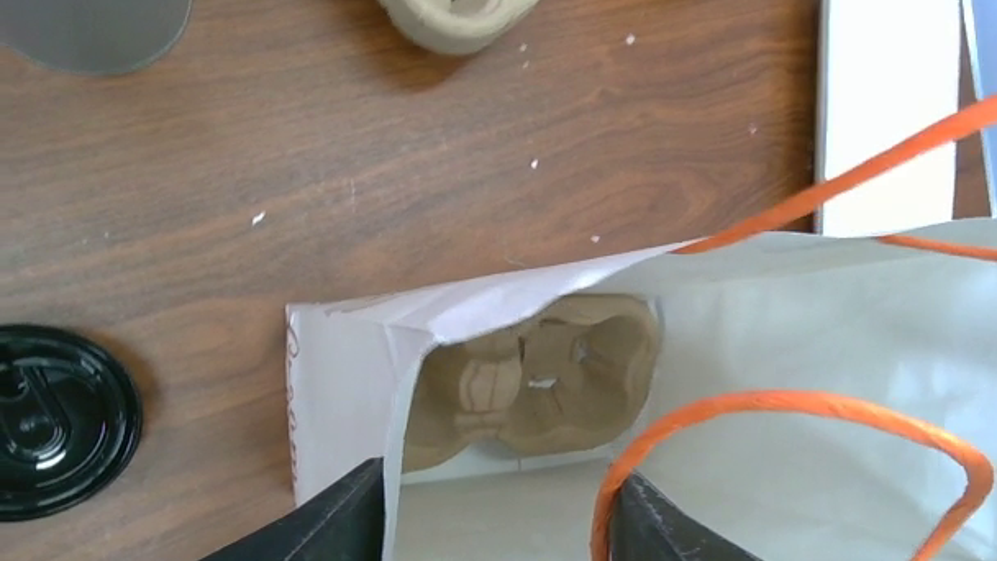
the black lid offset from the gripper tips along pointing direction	11.1cm
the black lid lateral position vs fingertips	21.6cm to the left
